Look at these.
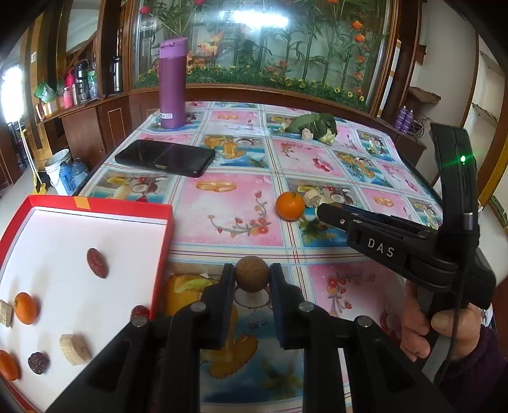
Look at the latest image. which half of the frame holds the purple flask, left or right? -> left
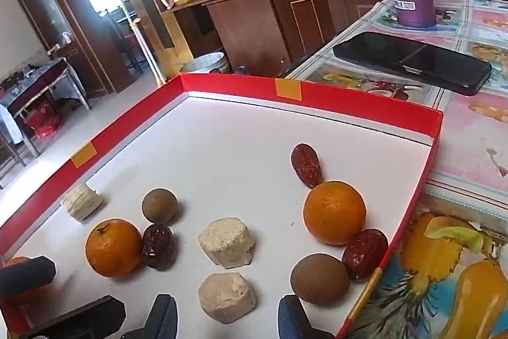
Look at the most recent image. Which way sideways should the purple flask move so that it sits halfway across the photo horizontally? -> left
